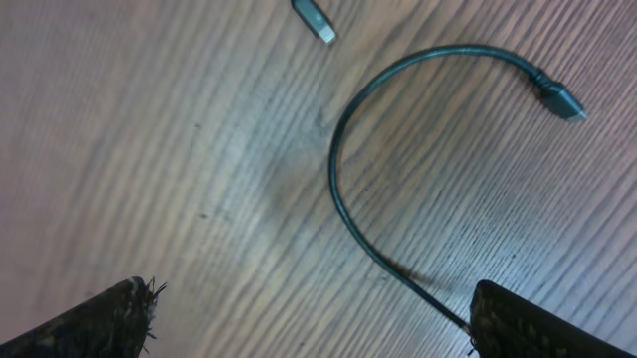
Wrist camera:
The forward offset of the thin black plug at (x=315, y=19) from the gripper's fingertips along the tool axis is 12 cm.
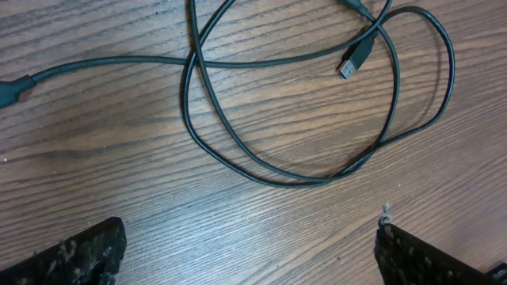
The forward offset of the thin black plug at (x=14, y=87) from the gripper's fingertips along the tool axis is 8 cm.
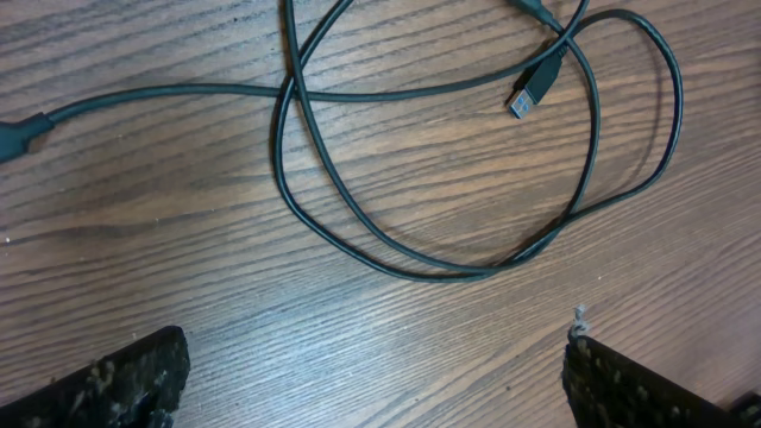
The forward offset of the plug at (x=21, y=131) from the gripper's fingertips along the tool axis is 8 cm.
